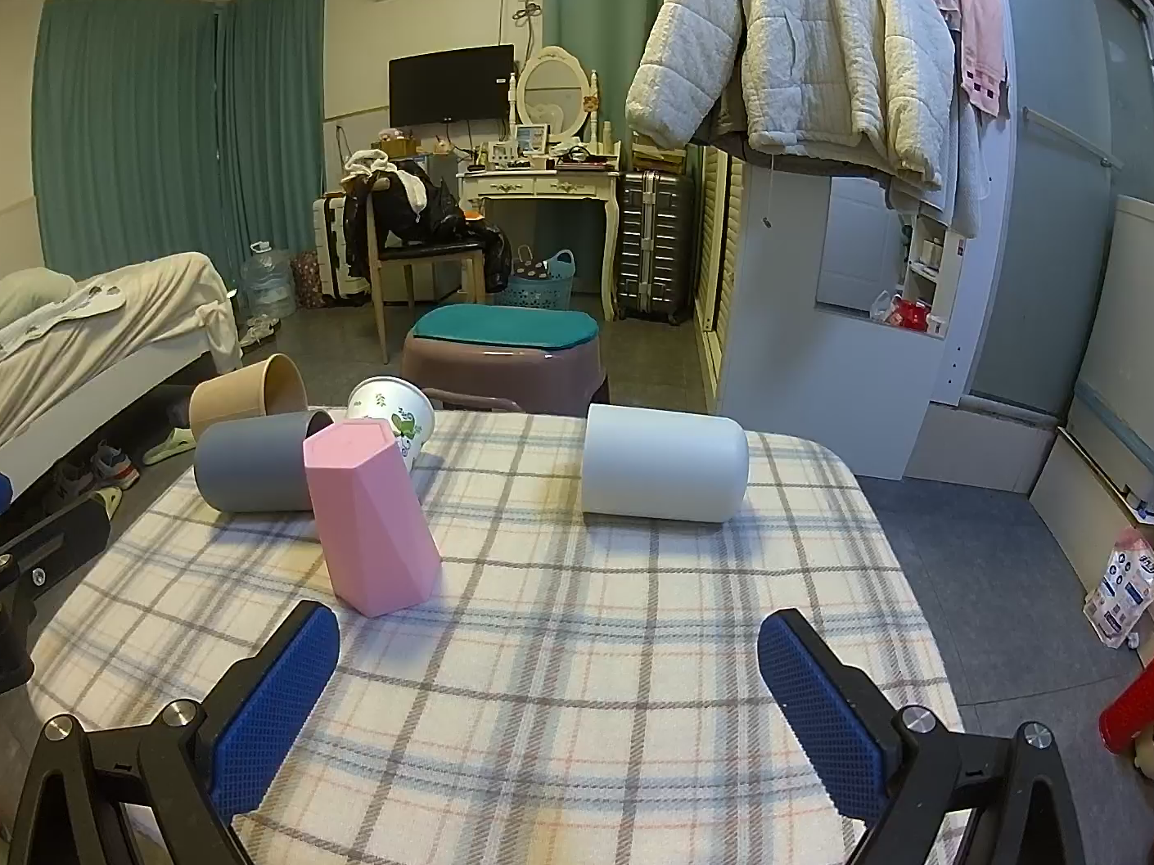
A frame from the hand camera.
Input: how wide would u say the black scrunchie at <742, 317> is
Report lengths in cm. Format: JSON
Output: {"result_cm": null}
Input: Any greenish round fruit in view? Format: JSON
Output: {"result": false}
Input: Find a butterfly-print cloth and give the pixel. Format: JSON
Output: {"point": null}
